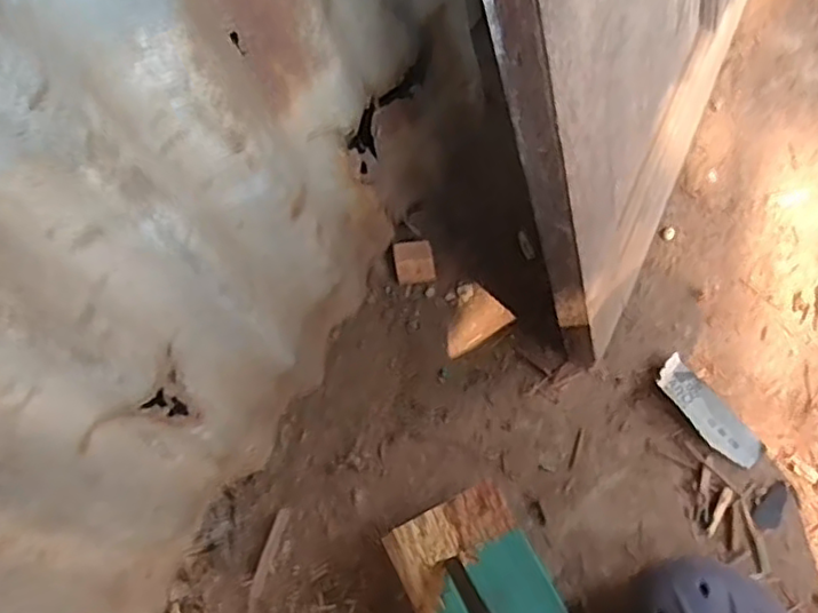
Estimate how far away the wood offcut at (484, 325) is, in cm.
66.1
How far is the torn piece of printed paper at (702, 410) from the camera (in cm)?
61.5
